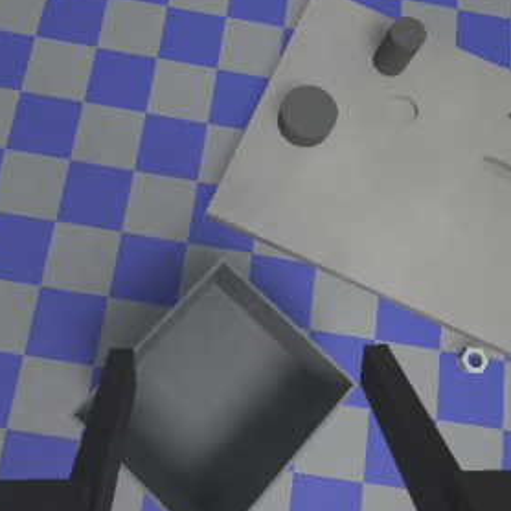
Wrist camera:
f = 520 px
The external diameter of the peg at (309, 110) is 0.032 meters.
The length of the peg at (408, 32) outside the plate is 0.027 meters.
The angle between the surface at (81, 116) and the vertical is 90 degrees.
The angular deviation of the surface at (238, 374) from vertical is 90 degrees.
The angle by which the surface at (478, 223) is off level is 0 degrees.
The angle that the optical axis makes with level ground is 75 degrees.
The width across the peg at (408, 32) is 0.020 meters.
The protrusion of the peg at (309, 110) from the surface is 0.013 meters.
